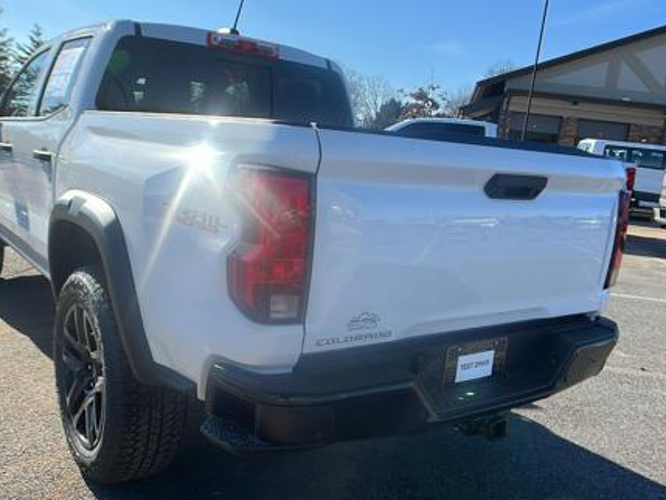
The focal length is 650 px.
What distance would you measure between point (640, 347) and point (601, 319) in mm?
3059

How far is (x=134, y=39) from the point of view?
11.5 ft

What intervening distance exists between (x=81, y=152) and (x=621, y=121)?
2958cm

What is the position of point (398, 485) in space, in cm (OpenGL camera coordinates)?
(30, -108, -297)

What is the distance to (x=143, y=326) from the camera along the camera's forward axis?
2340 millimetres

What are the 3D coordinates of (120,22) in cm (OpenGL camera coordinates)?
(-116, 123, -349)

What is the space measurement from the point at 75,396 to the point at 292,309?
4.98 ft

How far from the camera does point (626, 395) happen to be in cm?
445

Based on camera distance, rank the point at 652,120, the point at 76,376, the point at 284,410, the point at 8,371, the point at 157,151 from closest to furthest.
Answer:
1. the point at 284,410
2. the point at 157,151
3. the point at 76,376
4. the point at 8,371
5. the point at 652,120

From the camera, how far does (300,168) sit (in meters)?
1.94

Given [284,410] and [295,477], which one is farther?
[295,477]

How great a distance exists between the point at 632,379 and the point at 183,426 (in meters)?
3.56

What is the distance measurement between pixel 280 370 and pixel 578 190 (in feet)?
5.06

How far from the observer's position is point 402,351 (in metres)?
2.22

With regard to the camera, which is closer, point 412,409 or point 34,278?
point 412,409

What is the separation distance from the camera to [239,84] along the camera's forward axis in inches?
158

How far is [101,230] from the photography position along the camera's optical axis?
8.25 feet

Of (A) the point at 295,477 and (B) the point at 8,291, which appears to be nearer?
(A) the point at 295,477

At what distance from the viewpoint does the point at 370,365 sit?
2124 millimetres

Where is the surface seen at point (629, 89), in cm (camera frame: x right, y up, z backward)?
(1358, 737, -3023)

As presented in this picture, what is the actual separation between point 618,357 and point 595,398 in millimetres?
1160

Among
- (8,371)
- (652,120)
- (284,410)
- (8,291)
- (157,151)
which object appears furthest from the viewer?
(652,120)

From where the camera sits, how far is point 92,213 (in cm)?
262
